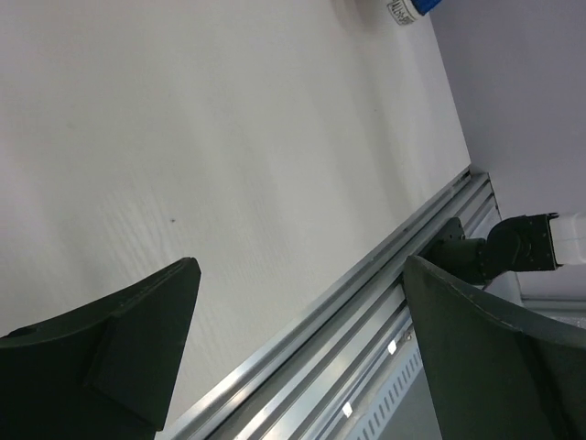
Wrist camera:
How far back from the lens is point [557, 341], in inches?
2.5in, roughly.
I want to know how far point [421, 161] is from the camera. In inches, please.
Approximately 20.5in.
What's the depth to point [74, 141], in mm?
209mm or so.
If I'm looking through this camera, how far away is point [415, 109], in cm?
52.5cm or so.
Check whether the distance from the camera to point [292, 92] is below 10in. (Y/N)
N
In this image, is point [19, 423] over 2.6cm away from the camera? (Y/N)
Y
